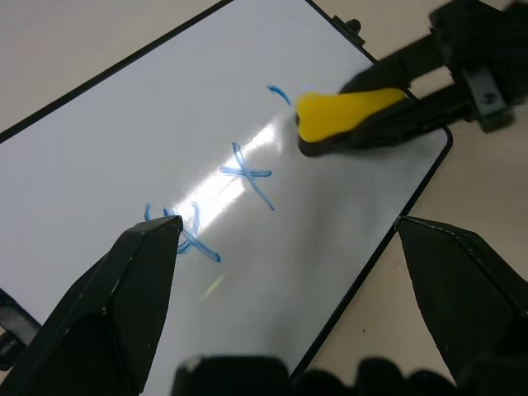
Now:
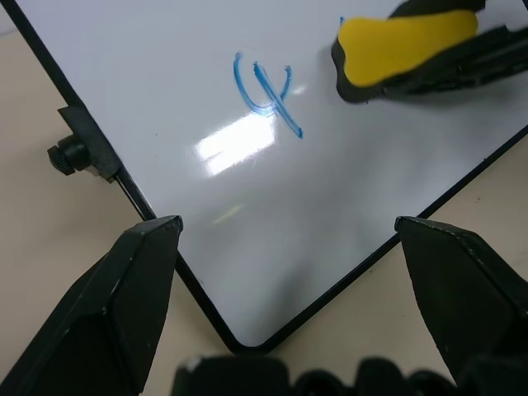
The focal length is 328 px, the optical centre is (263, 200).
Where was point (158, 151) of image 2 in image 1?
hidden
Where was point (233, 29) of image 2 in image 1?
[141, 181]
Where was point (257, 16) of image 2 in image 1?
[161, 163]
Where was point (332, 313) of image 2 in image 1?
out of view
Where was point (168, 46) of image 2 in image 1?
[86, 214]
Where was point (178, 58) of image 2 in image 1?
[96, 222]
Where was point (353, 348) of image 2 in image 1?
out of view
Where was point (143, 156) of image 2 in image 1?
hidden
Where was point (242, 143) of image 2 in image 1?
hidden
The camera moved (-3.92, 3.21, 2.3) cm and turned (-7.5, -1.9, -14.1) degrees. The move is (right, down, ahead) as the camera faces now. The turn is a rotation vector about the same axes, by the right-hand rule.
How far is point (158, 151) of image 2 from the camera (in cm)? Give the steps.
Match in image 1: hidden, so can't triangulate
Estimated depth ≈ 13.6 cm
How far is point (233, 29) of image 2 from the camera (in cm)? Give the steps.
Match in image 1: (141, 181)
Lens distortion: small
Corrected for the turn = (141, 181) rotated by (7.5, 1.9, 14.1) degrees = (164, 110)
Disparity in y = 110 - 29 = 81 px
Pixels from centre = 110 - 200 = -90 px
Depth = (focal length × move down - pixels from centre × move ahead) / disparity = (328 × 3.21 - (-90) × 2.3) / 81 = (1052.88 - (-207)) / 81 = 1259.88 / 81 = 15.6 cm
